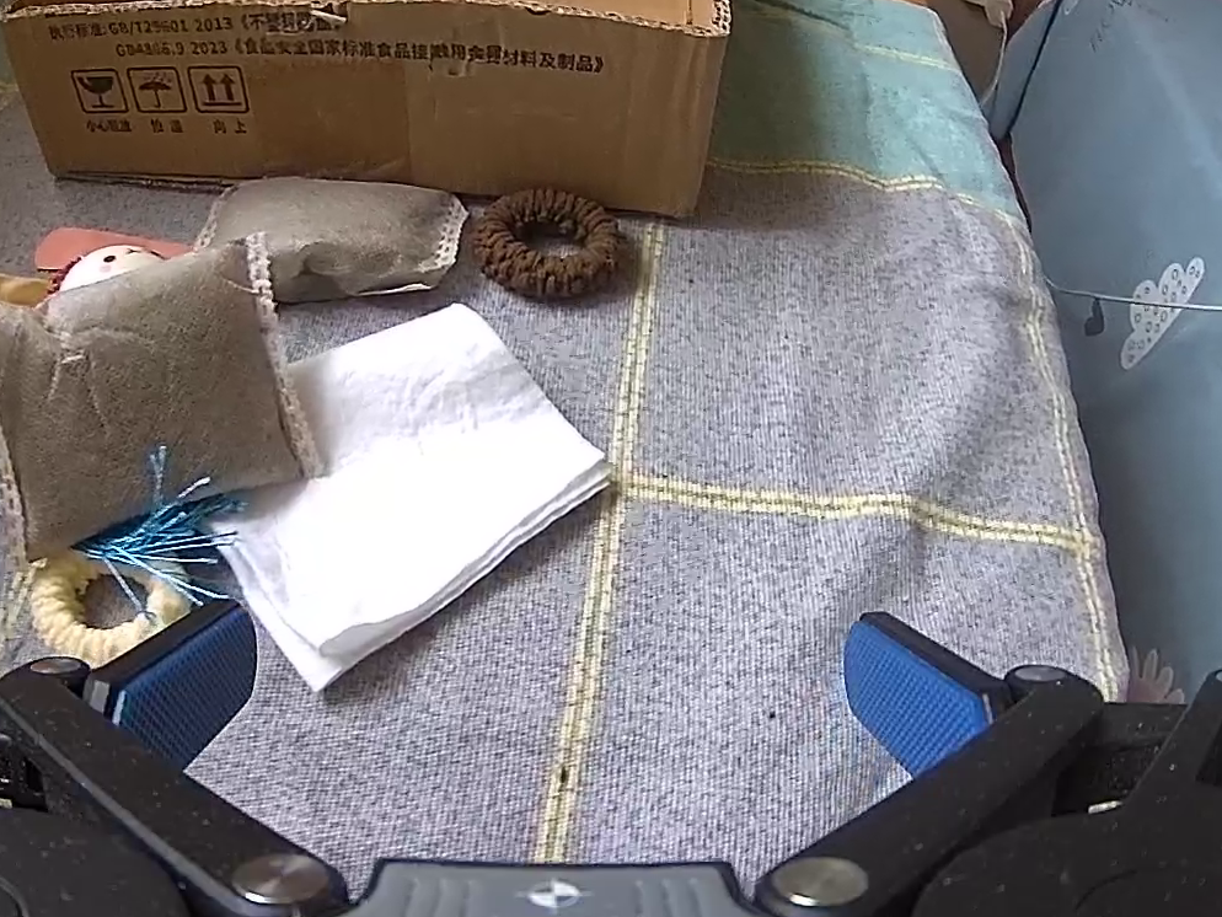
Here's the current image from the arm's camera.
Estimate the white cloth at (450, 460)'s real width, not how big it looks in the image. Reply in plain English.
Answer: Maybe 9.4 centimetres.
Now find how far the cardboard box at (457, 5) is from the white cloth at (450, 460). Reply in plain English.
Answer: Estimated: 13.1 centimetres.
